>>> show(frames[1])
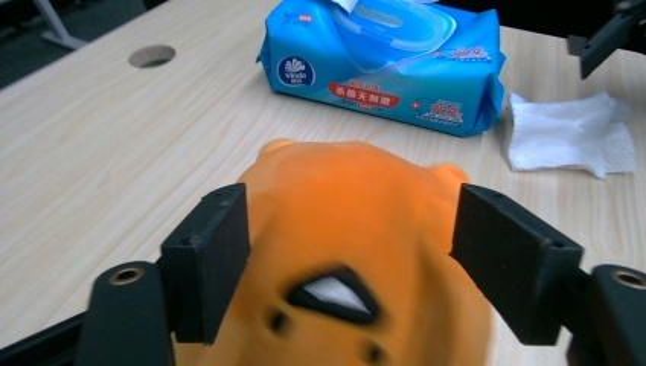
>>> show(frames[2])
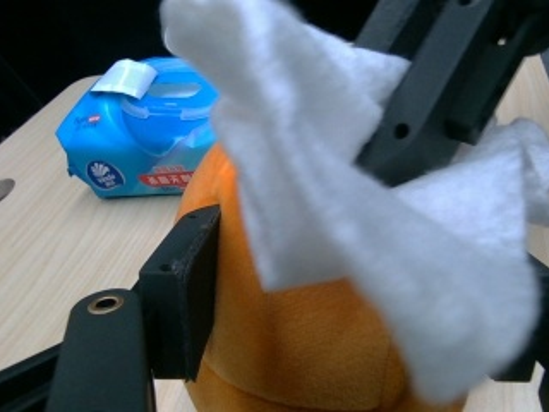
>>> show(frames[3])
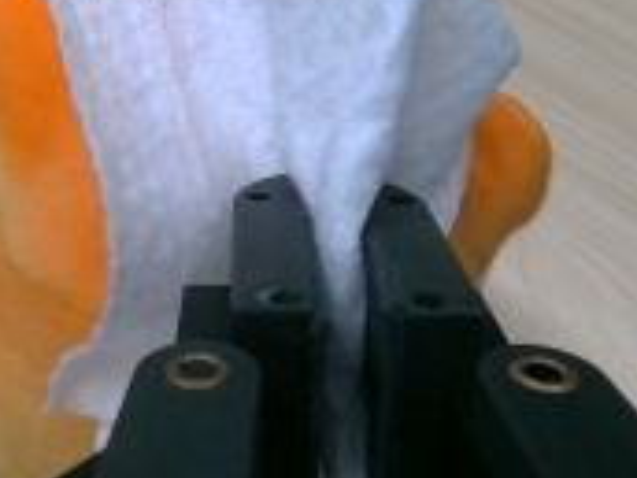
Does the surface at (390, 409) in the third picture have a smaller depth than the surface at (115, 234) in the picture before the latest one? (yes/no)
yes
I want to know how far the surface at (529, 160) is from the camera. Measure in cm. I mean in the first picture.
25.8 cm
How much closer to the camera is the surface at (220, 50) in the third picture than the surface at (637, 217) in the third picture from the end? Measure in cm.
12.7 cm
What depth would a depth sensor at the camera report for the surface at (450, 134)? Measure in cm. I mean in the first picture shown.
28.6 cm
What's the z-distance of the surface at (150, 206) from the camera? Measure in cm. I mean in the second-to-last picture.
31.2 cm
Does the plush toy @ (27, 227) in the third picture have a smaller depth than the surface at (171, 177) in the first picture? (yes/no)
yes
